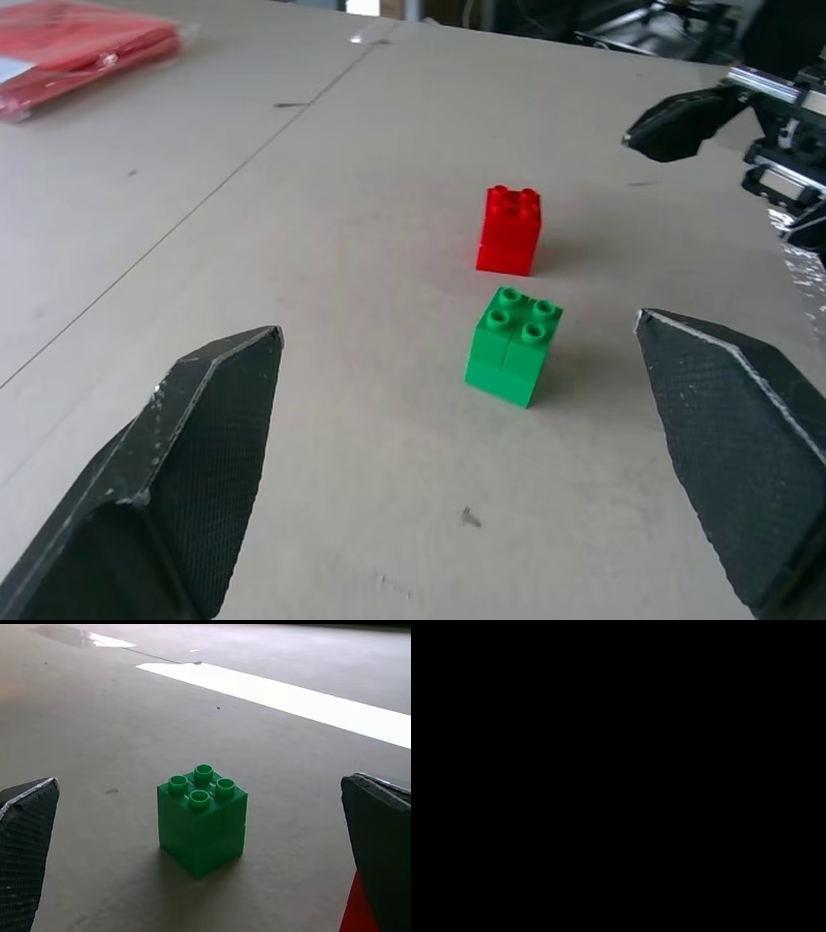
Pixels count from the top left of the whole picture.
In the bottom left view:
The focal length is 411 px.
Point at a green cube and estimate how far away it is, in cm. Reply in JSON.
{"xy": [201, 820], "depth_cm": 18.0}
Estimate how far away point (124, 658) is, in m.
0.485
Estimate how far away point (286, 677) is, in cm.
40.3
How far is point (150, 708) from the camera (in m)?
0.362
